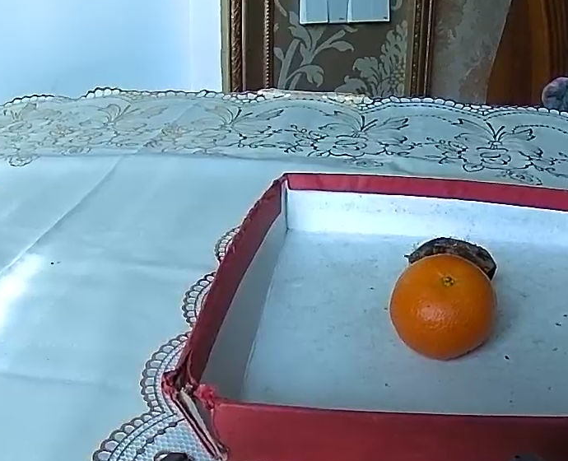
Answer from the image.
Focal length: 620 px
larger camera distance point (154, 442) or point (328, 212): Point (328, 212).
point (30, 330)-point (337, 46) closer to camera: Point (30, 330).
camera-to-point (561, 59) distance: 114 cm.
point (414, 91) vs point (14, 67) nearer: Point (14, 67).
